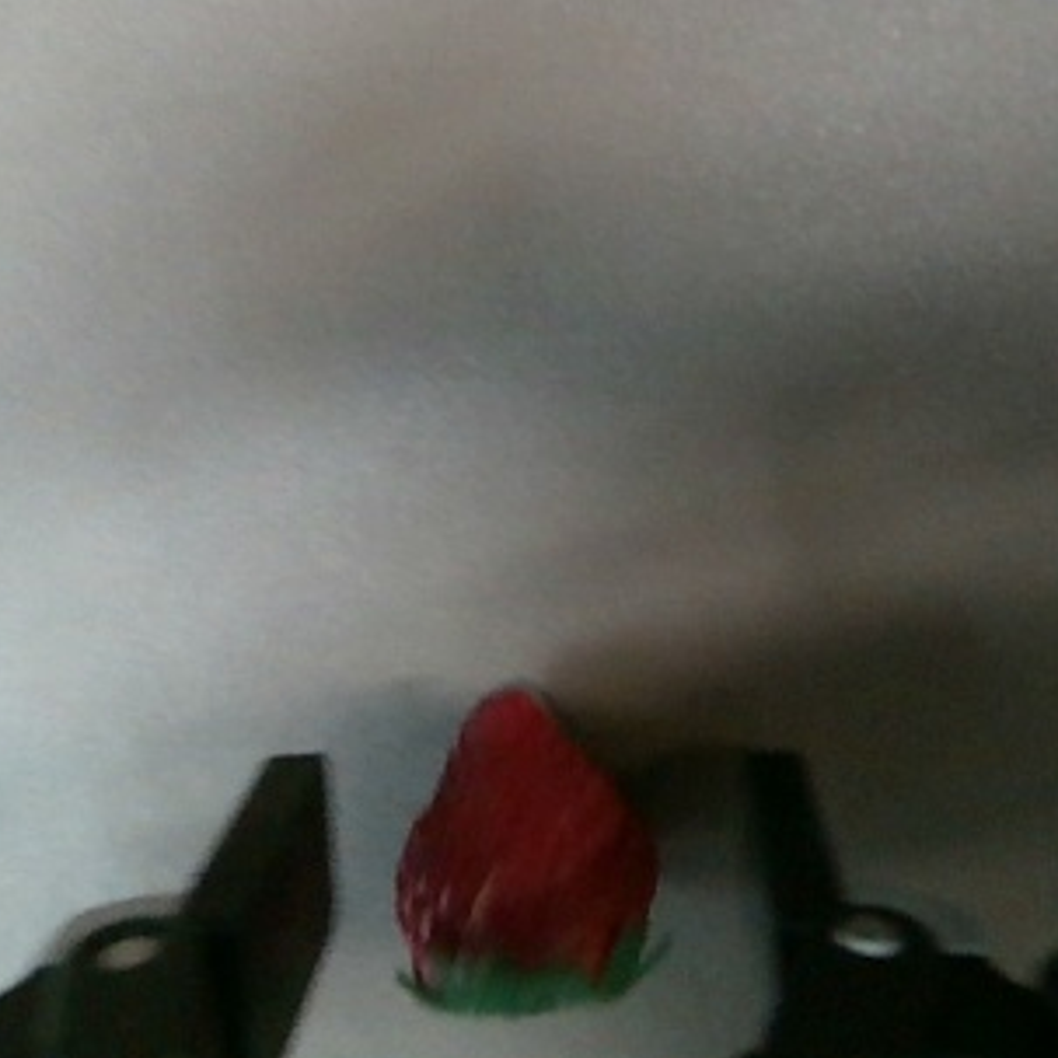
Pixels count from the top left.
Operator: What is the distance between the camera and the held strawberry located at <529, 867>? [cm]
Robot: 15.5 cm
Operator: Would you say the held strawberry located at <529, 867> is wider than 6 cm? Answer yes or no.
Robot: no
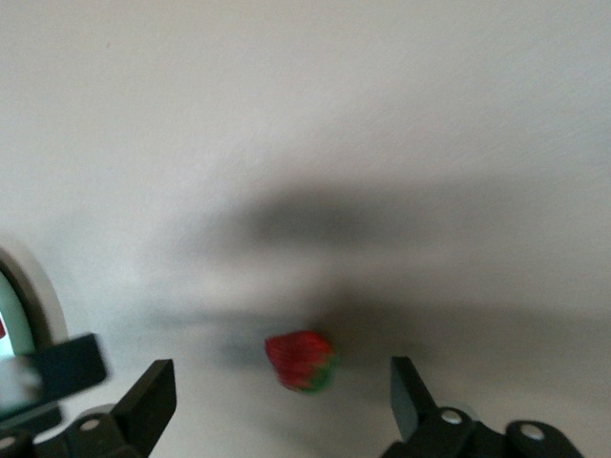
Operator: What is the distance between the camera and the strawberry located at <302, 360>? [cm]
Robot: 19.8 cm
